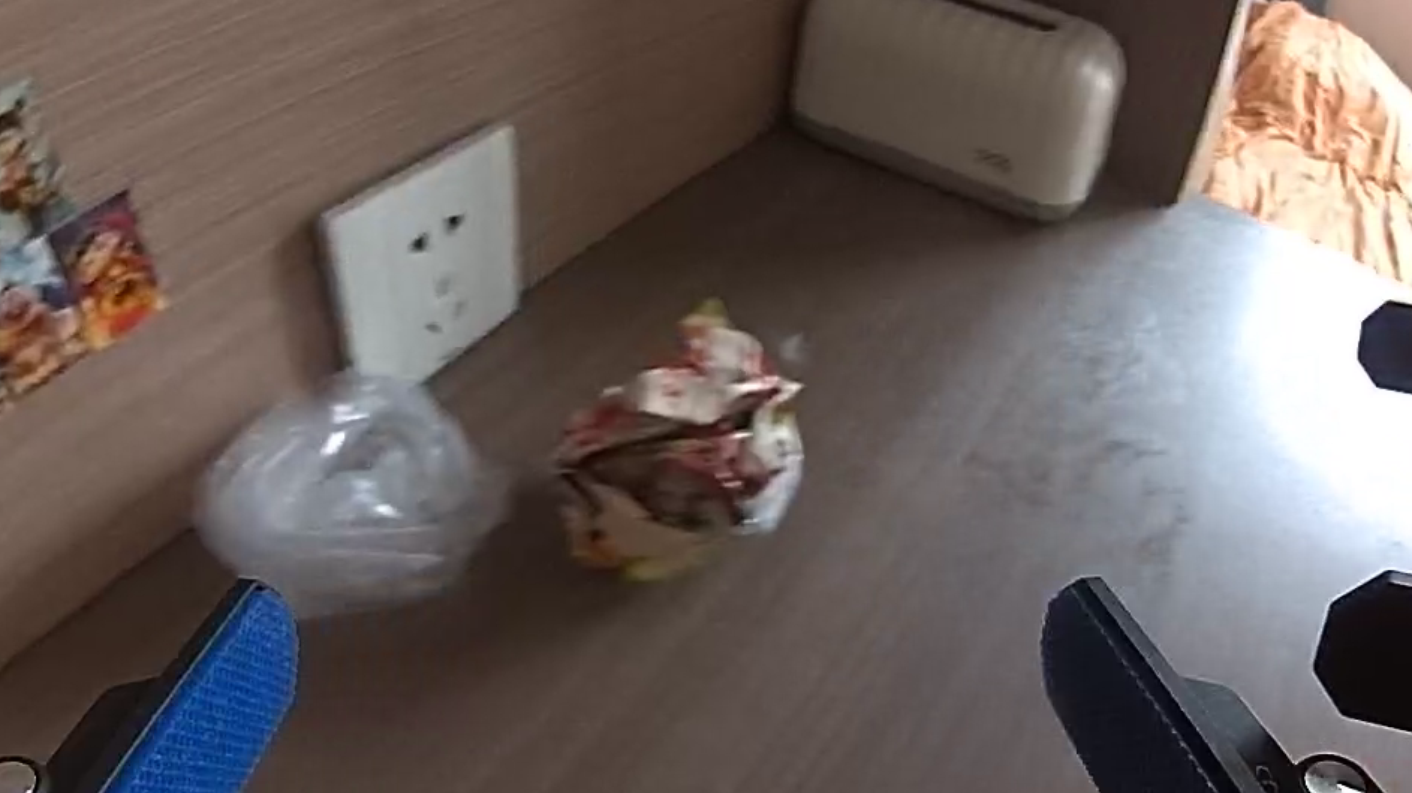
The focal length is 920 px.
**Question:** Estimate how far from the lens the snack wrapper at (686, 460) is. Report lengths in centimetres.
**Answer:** The camera is separated from the snack wrapper at (686, 460) by 25.2 centimetres.

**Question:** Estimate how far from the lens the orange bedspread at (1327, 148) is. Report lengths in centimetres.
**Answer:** The camera is separated from the orange bedspread at (1327, 148) by 123.6 centimetres.

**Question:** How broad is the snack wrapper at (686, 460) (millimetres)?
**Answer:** The breadth of the snack wrapper at (686, 460) is about 55 millimetres.

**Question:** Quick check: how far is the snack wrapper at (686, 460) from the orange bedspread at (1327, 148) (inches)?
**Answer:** Taking depth into account, the snack wrapper at (686, 460) and the orange bedspread at (1327, 148) are 60.5 inches apart.

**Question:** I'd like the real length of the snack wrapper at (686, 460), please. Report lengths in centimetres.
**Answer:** The span of the snack wrapper at (686, 460) along its longest direction is 8.2 centimetres.

